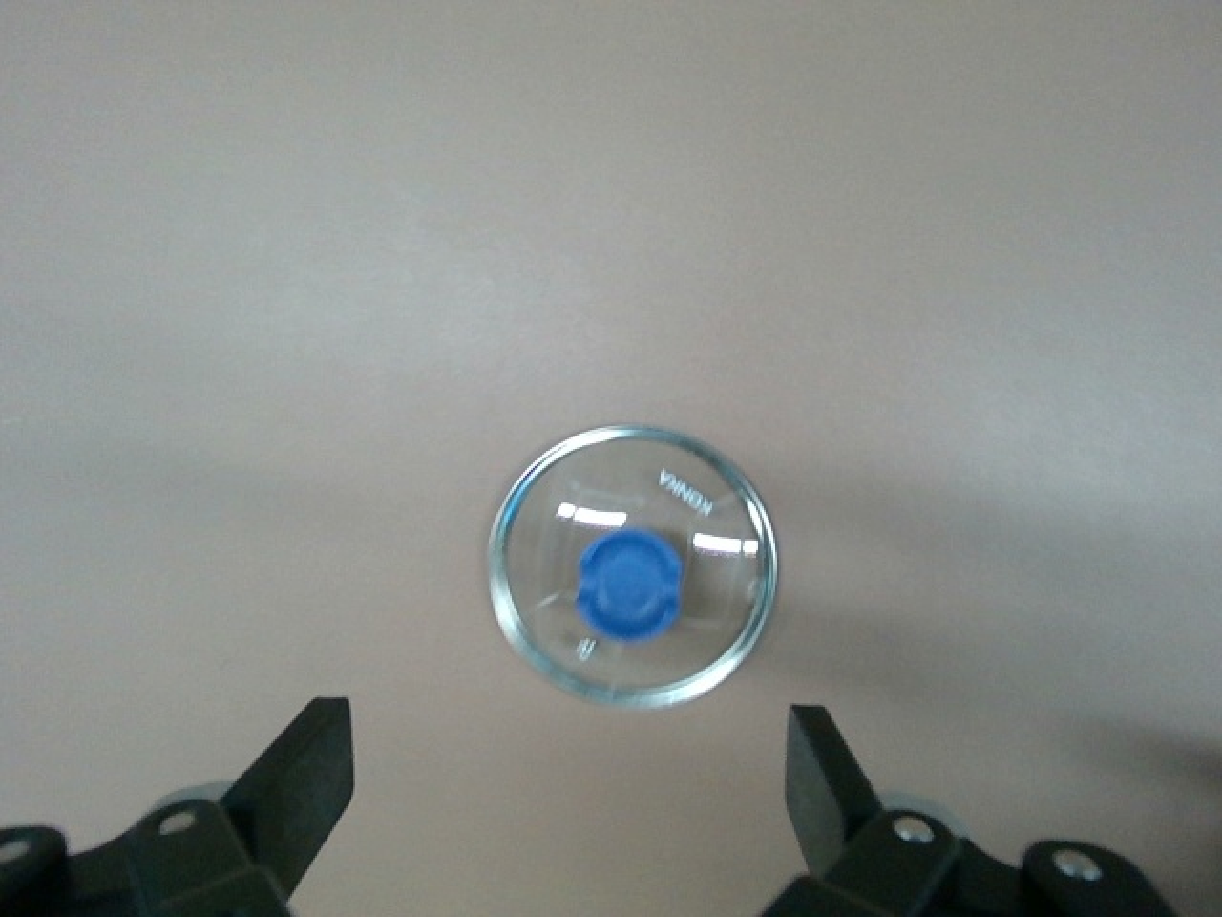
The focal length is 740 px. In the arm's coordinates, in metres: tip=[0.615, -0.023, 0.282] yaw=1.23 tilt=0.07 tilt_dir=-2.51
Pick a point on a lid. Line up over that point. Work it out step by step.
Lid: pixel (632, 595)
Spot straight below the gripper: (624, 560)
Gap right in the image: about 0.003 m
Gap up in the image: about -0.018 m
Image right, in the arm's axes = (cos(yaw), sin(yaw)) = (cos(1.23), sin(1.23)) = (0.334, 0.942)
Image up, in the arm's axes = (-sin(yaw), cos(yaw)) = (-0.942, 0.334)
Move = gap right * image right + gap up * image up = 0.003 * (0.334, 0.942) + (-0.018) * (-0.942, 0.334) = (0.018, -0.003) m
Goal = tip + move = (0.615, -0.023) + (0.018, -0.003) = (0.633, -0.026) m
Length of the move = sqrt(0.018^2 + (-0.003)^2) = 0.018 m
Lined up before moving (within 0.02 m)? 0.018 < 0.02, so yes
